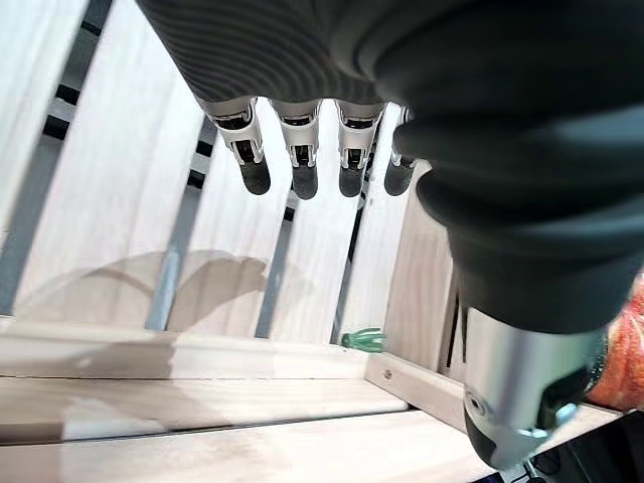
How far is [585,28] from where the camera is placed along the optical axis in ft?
0.122

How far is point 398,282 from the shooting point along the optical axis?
30.3 cm

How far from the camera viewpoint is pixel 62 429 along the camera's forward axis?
109 millimetres

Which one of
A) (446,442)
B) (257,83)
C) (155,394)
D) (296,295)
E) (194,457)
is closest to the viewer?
(257,83)

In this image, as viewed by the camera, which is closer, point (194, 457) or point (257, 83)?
point (257, 83)

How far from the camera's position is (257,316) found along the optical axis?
0.224 metres

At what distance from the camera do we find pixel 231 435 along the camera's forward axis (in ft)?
0.423

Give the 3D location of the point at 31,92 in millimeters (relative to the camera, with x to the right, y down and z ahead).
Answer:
(-145, -83, 152)

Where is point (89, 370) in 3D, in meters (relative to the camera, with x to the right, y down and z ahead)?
(-0.112, 0.051, 0.149)

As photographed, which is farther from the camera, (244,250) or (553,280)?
(244,250)

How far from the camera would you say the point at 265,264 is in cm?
22.7

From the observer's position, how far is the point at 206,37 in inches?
2.78

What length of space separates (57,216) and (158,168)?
5.5 cm

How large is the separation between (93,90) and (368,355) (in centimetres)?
26.1

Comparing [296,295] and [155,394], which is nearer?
[155,394]

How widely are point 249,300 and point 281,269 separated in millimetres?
33

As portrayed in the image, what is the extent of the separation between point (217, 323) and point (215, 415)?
0.240 ft

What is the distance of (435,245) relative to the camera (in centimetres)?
28.6

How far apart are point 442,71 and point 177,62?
71 mm

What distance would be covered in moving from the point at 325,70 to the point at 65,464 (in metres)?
0.132

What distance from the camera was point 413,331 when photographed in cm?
27.7

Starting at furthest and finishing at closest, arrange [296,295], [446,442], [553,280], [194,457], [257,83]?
1. [296,295]
2. [446,442]
3. [194,457]
4. [257,83]
5. [553,280]

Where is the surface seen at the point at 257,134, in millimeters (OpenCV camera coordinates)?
(-32, -56, 139)
